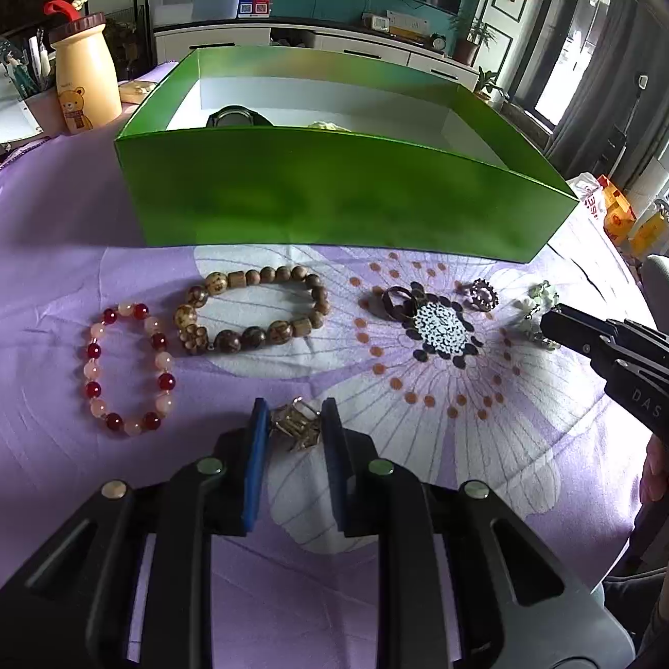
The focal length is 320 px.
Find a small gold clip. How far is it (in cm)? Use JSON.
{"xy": [296, 424], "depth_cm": 12.5}
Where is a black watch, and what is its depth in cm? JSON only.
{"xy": [237, 118], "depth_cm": 20.7}
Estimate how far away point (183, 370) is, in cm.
13.5
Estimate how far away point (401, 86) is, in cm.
24.4
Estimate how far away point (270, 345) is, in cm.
14.6
